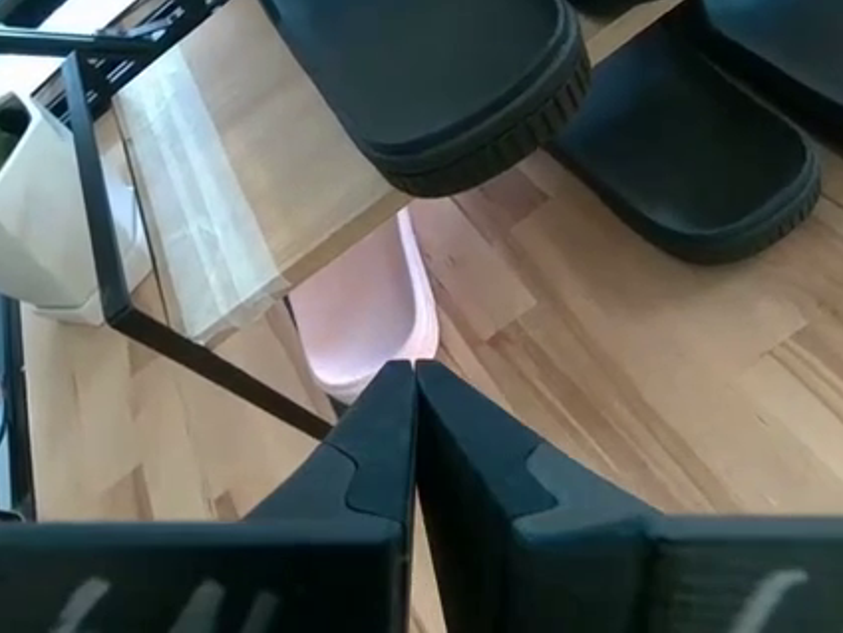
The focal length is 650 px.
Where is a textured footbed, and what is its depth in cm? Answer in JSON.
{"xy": [696, 164], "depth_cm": 30.8}
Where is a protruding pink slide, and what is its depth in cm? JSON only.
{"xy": [366, 315], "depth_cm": 37.6}
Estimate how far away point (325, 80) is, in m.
0.24
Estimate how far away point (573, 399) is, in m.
0.31
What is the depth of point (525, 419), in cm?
31.6
